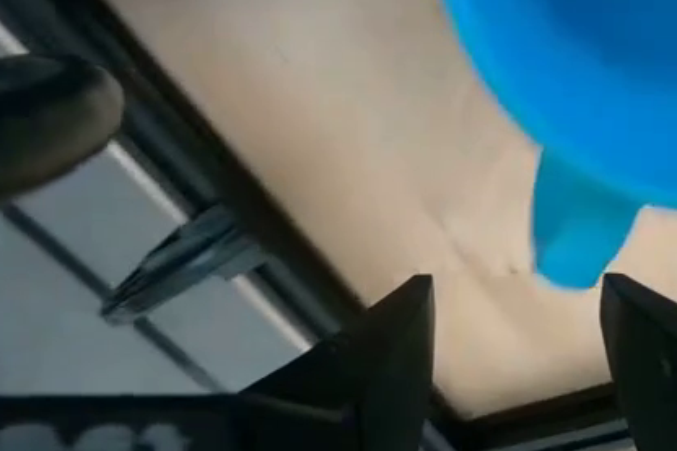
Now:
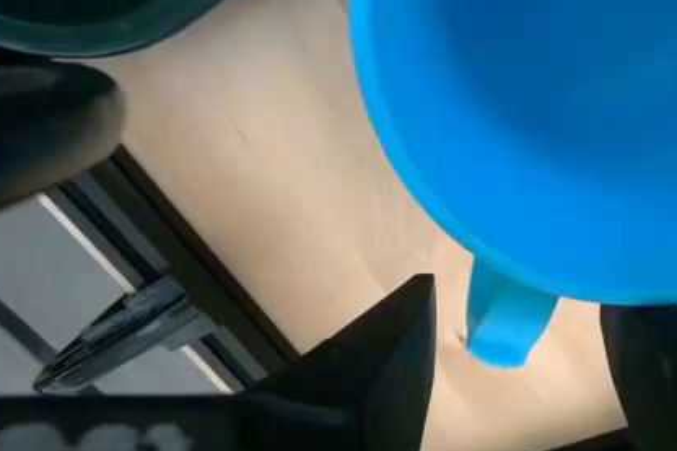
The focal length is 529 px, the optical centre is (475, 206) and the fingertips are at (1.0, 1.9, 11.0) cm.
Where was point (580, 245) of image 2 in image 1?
[664, 155]
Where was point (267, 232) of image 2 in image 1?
[314, 158]
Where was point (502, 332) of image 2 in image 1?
[571, 255]
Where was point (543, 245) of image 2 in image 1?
[625, 156]
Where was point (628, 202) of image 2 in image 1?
out of view
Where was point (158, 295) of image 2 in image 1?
[211, 225]
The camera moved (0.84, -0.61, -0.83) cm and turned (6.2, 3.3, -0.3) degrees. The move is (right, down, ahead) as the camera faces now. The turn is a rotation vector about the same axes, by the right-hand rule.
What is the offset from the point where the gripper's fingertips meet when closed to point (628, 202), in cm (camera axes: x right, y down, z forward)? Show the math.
In image 1: out of view, so can't triangulate
Estimated depth ≈ 10.2 cm
Right of the camera = (x − centre x) × depth / focal length = (628 − 475) × 10.2 / 529 = 3.0 cm
Down from the camera = (y − centre y) × depth / focal length = (202 − 206) × 10.2 / 529 = -0.1 cm
Offset = (right, down, depth) − fingertips = (3.0, -0.1, 10.2) − (1.0, 1.9, 11.0) = (2.0, -2.0, -0.8) cm
Between the fingers? no
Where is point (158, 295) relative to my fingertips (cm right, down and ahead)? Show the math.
In image 1: (211, 225)
Lens distortion: small, but there's too little parallax to triangulate reliably
Estimated depth ≈ 17.7 cm
Right of the camera = (x − centre x) × depth / focal length = (158 − 475) × 17.7 / 529 = -10.6 cm
Down from the camera = (y − centre y) × depth / focal length = (295 − 206) × 17.7 / 529 = 3.0 cm
Offset = (right, down, depth) − fingertips = (-10.6, 3.0, 17.7) − (1.0, 1.9, 11.0) = (-11.6, 1.1, 6.7) cm
Between the fingers? no
